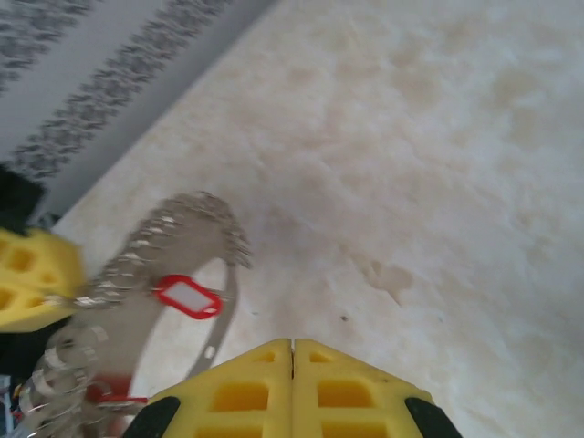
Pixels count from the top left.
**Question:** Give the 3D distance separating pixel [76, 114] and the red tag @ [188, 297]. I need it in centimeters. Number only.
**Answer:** 54.9

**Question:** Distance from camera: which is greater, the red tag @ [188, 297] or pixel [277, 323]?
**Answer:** pixel [277, 323]

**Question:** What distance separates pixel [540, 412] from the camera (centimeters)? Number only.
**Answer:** 21.0

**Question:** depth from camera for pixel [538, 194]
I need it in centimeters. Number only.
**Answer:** 27.2

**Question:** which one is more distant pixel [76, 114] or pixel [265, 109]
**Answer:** pixel [76, 114]

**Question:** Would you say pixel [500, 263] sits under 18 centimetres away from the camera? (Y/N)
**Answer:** N

